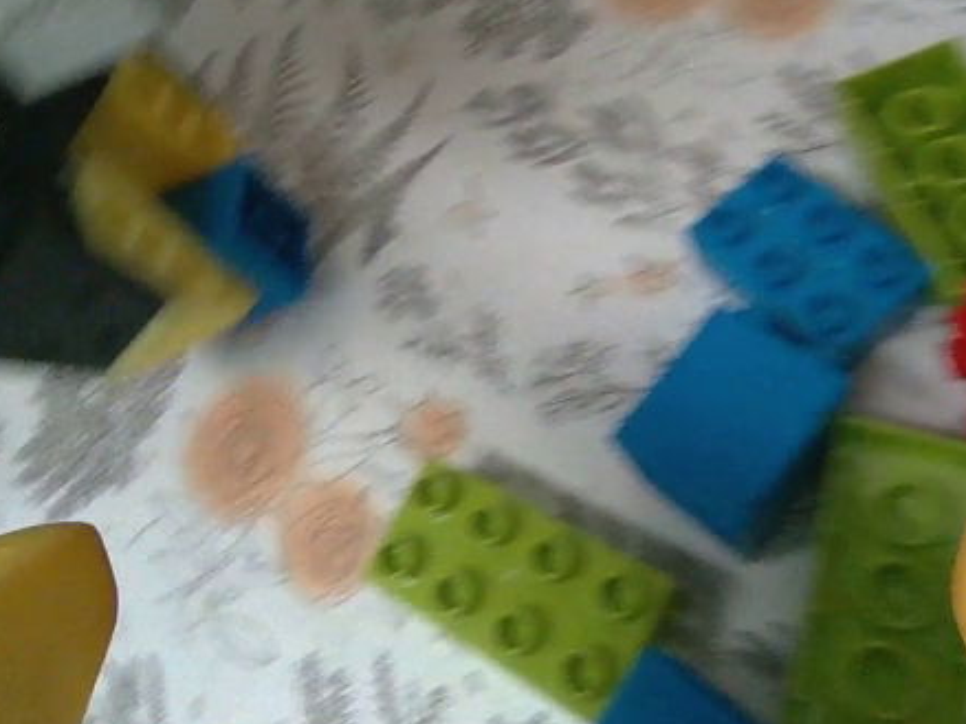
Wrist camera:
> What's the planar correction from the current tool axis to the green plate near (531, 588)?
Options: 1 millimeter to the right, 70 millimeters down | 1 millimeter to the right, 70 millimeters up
1 millimeter to the right, 70 millimeters down
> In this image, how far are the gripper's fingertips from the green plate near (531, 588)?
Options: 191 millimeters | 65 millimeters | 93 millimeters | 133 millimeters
93 millimeters
